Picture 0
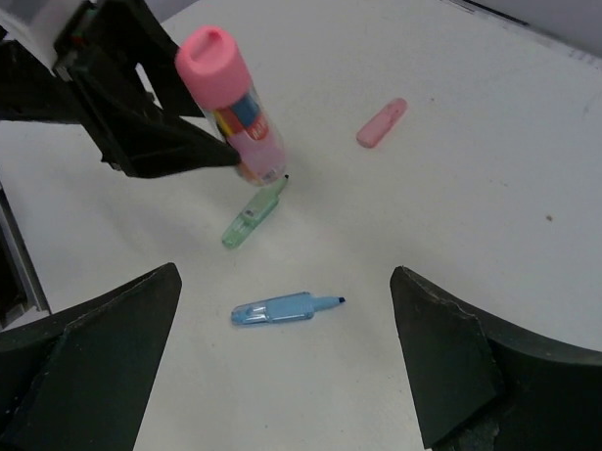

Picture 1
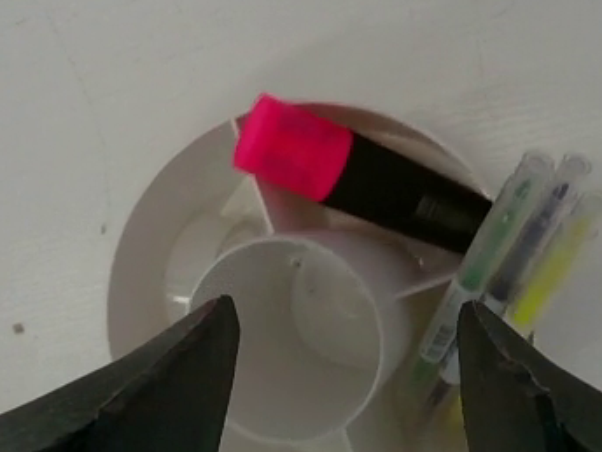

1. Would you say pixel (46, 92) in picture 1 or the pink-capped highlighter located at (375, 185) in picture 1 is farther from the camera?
Pixel (46, 92) in picture 1 is more distant.
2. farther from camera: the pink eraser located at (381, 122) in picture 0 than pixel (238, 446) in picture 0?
yes
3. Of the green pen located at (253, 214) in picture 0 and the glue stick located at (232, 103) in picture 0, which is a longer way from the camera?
The green pen, it's more distant.
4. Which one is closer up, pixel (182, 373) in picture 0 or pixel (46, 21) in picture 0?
Pixel (46, 21) in picture 0.
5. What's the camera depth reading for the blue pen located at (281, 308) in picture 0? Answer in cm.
Roughly 38.3 cm from the viewpoint.
